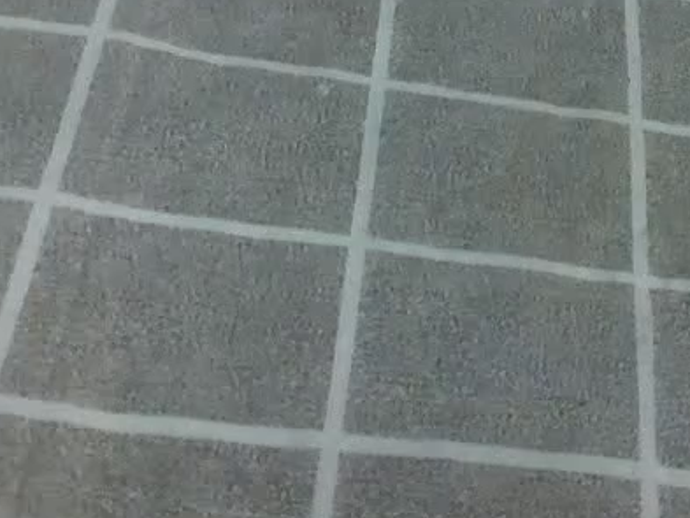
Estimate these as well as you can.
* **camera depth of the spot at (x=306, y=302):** 24.5 centimeters
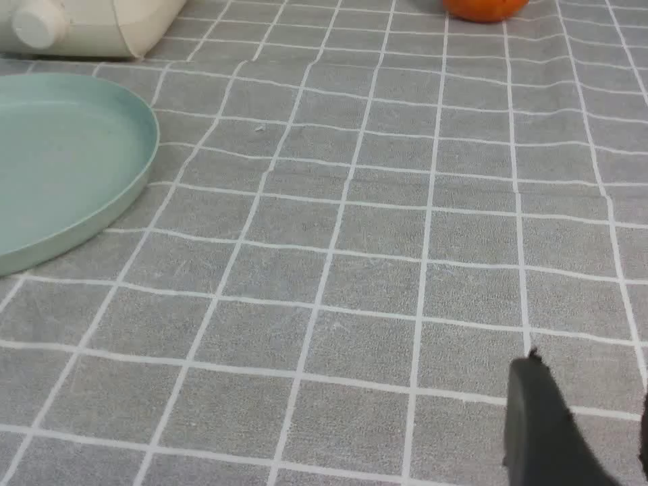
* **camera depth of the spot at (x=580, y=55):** 47.2 centimeters
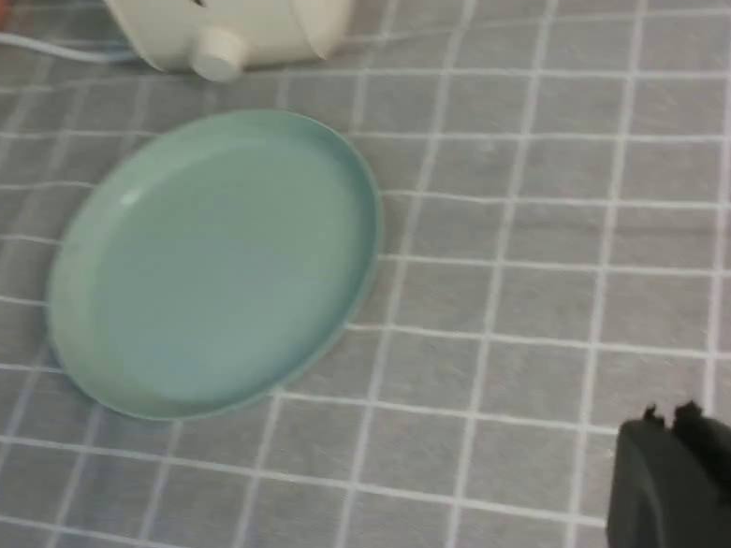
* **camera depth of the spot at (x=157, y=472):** 41.7 centimeters
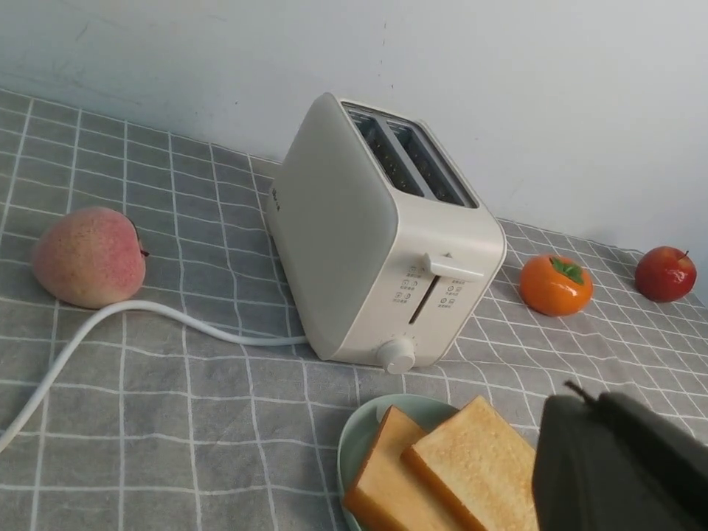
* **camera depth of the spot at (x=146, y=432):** 43.9 centimeters
